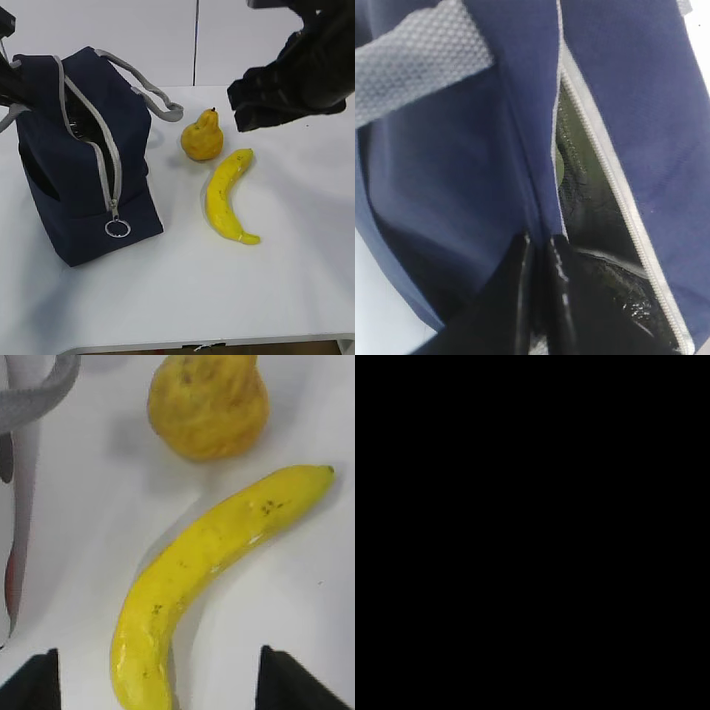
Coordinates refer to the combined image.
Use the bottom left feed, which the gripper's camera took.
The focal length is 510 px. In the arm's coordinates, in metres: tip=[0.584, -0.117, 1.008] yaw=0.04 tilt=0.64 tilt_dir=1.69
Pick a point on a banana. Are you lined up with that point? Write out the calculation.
Banana: at (191, 581)
Going straight down, the gripper lands at: (169, 684)
Error right in the picture ≈ 0.013 m
Error up in the picture ≈ 0.056 m
Picture right, in the arm's axes = (cos(yaw), sin(yaw)) = (cos(0.04), sin(0.04)) = (0.999, 0.040)
Picture up, in the arm's axes = (-sin(yaw), cos(yaw)) = (-0.040, 0.999)
Move = error right * picture right + error up * picture up = 0.013 * (0.999, 0.040) + 0.056 * (-0.040, 0.999) = (0.011, 0.056) m
New position = tip + move = (0.584, -0.117) + (0.011, 0.056) = (0.595, -0.061) m
Distance to move = sqrt(0.011^2 + 0.056^2) = 0.057 m
Lined up (within 0.02 m)? 0.057 >= 0.02, so no
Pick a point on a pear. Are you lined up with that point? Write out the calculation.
Pear: at (207, 401)
Going straight down, the gripper lands at: (169, 684)
Error right in the picture ≈ 0.023 m
Error up in the picture ≈ 0.155 m
Picture right, in the arm's axes = (cos(yaw), sin(yaw)) = (cos(0.04), sin(0.04)) = (0.999, 0.040)
Picture up, in the arm's axes = (-sin(yaw), cos(yaw)) = (-0.040, 0.999)
Move = error right * picture right + error up * picture up = 0.023 * (0.999, 0.040) + 0.155 * (-0.040, 0.999) = (0.017, 0.156) m
New position = tip + move = (0.584, -0.117) + (0.017, 0.156) = (0.601, 0.039) m
Distance to move = sqrt(0.017^2 + 0.156^2) = 0.157 m
Lined up (within 0.02 m)? 0.157 >= 0.02, so no
